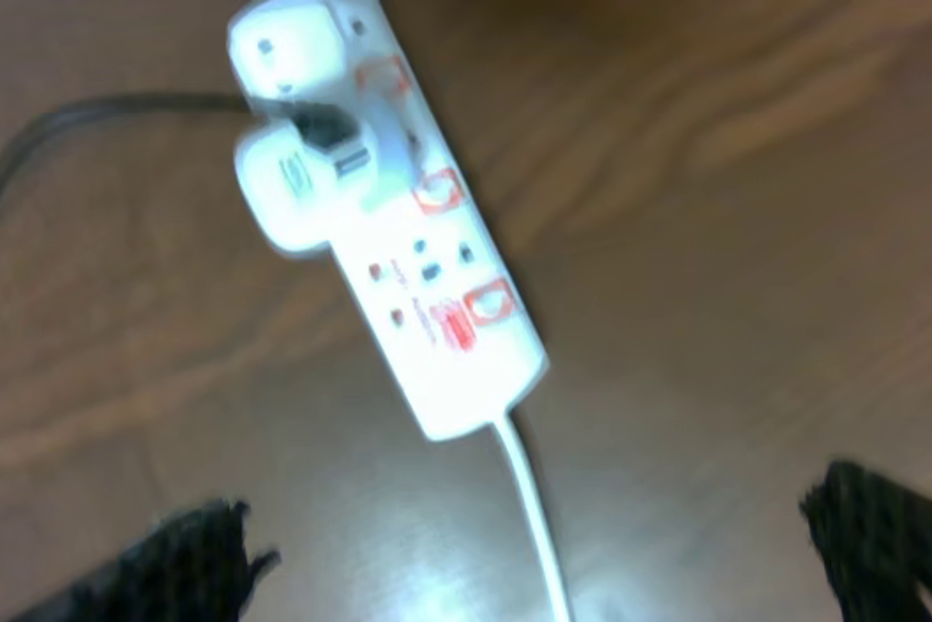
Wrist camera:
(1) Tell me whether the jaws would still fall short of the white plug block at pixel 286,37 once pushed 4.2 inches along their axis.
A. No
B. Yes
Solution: B. Yes
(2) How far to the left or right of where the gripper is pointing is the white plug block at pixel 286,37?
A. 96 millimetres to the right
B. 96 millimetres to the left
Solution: B. 96 millimetres to the left
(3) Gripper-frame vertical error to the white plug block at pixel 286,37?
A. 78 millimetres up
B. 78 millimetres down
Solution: A. 78 millimetres up
